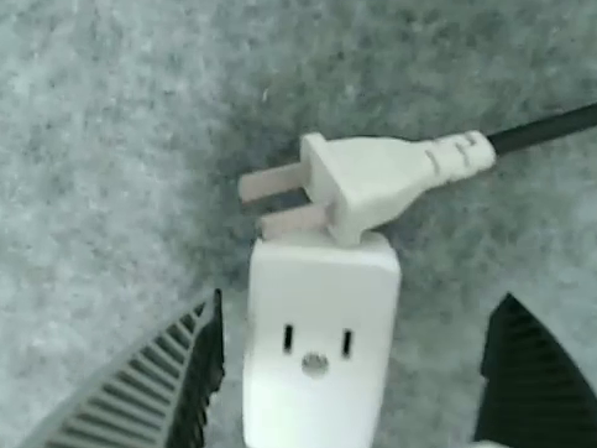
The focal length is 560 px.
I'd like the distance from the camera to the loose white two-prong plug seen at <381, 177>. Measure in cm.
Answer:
10.7 centimetres.
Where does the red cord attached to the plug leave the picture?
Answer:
The cord is black, not red, and it leaves the picture at the right edge.
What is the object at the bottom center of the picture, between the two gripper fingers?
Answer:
It is a white electrical outlet with two slots.
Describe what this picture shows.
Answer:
A robot gripper's dark, ridged fingers are on either side of a white outlet on a mottled gray surface, with a white two-prong plug on a black cord resting against the outlet's top end.
